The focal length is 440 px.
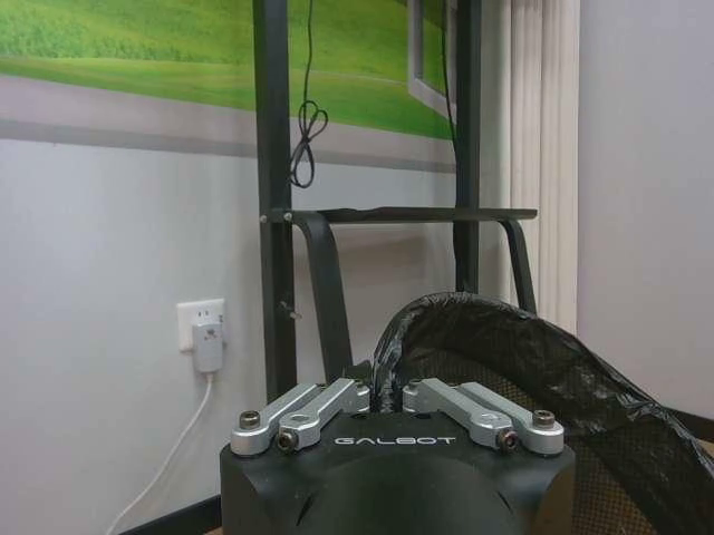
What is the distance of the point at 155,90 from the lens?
2.315 ft

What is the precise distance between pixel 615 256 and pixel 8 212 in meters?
1.390

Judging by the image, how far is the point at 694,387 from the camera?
3.771 ft

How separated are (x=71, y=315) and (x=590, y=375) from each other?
695 mm

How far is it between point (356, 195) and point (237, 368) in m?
0.443

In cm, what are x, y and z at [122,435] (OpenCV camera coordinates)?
(-38.9, 26.4, 71.5)

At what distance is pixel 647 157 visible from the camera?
1.171 meters

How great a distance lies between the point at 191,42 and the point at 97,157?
0.252 meters

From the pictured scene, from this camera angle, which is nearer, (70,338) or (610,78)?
(70,338)

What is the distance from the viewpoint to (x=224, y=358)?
31.98 inches

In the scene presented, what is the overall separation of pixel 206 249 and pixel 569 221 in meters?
1.006

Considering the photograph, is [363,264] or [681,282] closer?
[363,264]

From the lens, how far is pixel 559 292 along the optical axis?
125.4 centimetres

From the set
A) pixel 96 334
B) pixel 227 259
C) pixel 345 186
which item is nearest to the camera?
pixel 96 334

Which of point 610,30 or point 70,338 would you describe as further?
point 610,30

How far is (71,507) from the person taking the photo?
679mm

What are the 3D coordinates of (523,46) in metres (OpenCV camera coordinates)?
(0.405, -0.562, 1.072)

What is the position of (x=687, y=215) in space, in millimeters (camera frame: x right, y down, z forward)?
(844, -151, 1119)

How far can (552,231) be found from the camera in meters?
1.214

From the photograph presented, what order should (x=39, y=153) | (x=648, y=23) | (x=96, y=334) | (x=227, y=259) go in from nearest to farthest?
(x=39, y=153) → (x=96, y=334) → (x=227, y=259) → (x=648, y=23)

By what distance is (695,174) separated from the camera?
1097 mm

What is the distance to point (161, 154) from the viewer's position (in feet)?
2.359

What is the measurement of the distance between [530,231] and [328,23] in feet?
2.282
